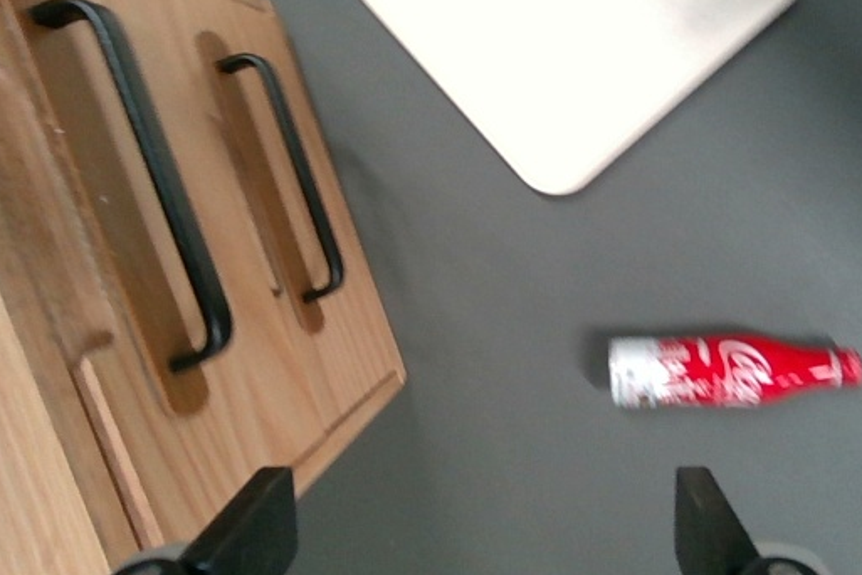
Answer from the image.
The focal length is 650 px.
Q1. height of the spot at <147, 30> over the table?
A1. 20.2 centimetres

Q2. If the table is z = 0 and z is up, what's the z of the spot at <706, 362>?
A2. 3.3 centimetres

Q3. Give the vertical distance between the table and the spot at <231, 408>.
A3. 23.8 centimetres

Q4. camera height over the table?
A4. 52.9 centimetres

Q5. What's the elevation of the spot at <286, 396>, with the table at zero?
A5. 18.6 centimetres

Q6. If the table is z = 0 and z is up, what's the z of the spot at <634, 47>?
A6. 0.0 centimetres

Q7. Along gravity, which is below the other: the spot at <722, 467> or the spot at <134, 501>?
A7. The spot at <722, 467>

